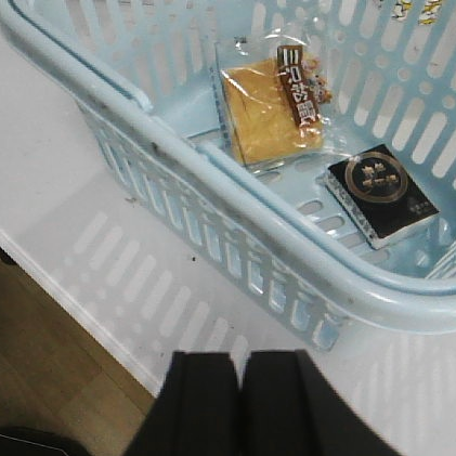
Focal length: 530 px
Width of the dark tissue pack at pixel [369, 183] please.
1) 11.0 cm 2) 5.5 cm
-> 2
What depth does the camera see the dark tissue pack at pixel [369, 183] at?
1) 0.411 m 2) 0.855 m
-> 1
